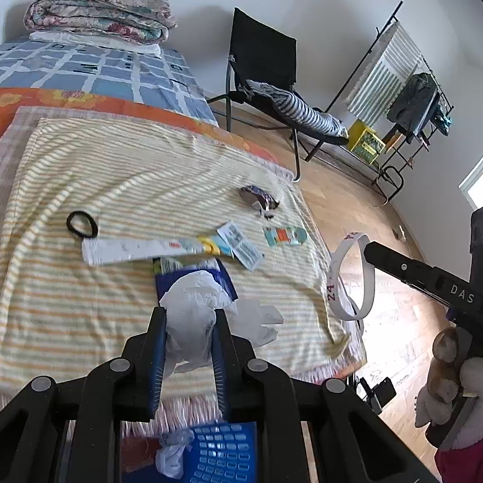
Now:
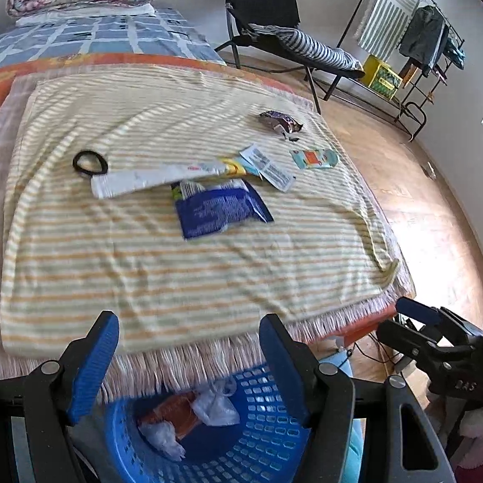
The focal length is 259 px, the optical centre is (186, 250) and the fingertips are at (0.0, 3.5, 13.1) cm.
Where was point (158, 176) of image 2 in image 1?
[143, 251]
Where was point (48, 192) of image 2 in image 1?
[42, 247]
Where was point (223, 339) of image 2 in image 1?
[184, 398]
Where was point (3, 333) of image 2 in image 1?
out of view
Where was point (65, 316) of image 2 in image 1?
[52, 366]
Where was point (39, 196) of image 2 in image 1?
[33, 249]
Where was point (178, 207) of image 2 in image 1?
[157, 280]
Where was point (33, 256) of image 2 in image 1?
[26, 308]
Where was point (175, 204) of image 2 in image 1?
[155, 277]
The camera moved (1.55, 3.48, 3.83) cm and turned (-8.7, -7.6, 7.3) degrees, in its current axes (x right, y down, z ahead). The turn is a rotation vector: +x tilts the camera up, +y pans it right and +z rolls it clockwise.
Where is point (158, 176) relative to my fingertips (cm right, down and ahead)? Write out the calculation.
In image 1: (143, 251)
Lens distortion: small
Without the rotation = (143, 251) rotated by (8.7, 7.6, -7.3) degrees = (175, 215)
Shift in y = 215 − 176 = 39 px
Pixels from centre = 215 − 250 = -35 px
Depth = (focal length × move down − pixels from centre × move ahead) / shift = (259 × 3.48 − (-35) × 3.83) / 39 = (901.32 − (-134.05)) / 39 = 1035.37 / 39 = 26.5 cm
Right of the camera ≈ -2.9 cm
Down from the camera ≈ -7.8 cm
Offset = (right, down, depth) − fingertips = (-2.9, -7.8, 26.5) − (0.0, 3.5, 13.1) = (-2.9, -11.3, 13.4) cm
Is that point where the fingertips would close? no
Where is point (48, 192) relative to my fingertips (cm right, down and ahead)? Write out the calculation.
In image 1: (42, 247)
Lens distortion: significant, but it mostly cancels in the depth
Without the rotation = (42, 247) rotated by (8.7, 7.6, -7.3) degrees = (81, 224)
Shift in x = 81 − 48 = 33 px
Pixels from centre = 81 − 186 = -105 px
Depth = (focal length × move right − pixels from centre × move ahead) / shift = (259 × 1.55 − (-105) × 3.83) / 33 = (401.45 − (-402.15)) / 33 = 803.6 / 33 = 24.4 cm
Right of the camera ≈ -14.8 cm
Down from the camera ≈ -6.2 cm
Offset = (right, down, depth) − fingertips = (-14.8, -6.2, 24.4) − (0.0, 3.5, 13.1) = (-14.8, -9.7, 11.3) cm
Is that point where the fingertips would close? no
